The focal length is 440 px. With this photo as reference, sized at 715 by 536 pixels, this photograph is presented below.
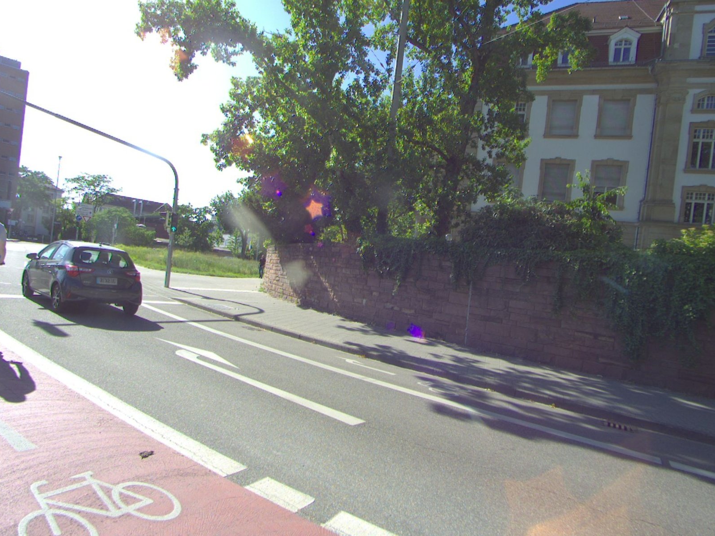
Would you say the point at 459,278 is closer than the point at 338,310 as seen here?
Yes

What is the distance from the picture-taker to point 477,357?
1002 centimetres

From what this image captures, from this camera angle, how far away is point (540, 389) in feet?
24.9

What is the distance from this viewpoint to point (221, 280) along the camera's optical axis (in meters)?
27.3

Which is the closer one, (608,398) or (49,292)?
(608,398)

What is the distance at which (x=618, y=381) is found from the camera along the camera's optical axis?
900 cm

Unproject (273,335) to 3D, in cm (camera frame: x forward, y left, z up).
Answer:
(1050, 201, -155)

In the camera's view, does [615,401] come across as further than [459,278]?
No

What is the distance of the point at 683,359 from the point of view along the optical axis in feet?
28.0

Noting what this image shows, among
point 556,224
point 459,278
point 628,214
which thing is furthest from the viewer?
point 628,214

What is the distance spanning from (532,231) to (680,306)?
11.3 feet

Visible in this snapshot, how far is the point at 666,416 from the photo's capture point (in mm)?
6830

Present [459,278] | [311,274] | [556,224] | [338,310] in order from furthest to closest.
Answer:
[311,274] → [338,310] → [459,278] → [556,224]

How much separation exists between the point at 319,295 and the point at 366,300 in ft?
8.87

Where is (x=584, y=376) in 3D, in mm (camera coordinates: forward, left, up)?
(9116, -4654, -2145)

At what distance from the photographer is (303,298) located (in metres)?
17.1

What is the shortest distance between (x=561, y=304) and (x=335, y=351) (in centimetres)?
509

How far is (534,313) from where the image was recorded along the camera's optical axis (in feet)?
33.6

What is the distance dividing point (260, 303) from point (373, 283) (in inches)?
195

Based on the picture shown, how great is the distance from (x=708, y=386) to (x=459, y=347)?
482cm

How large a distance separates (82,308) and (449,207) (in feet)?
42.0

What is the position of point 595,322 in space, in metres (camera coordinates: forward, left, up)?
(9.48, -5.05, -1.12)

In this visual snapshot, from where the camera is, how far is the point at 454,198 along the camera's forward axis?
686 inches
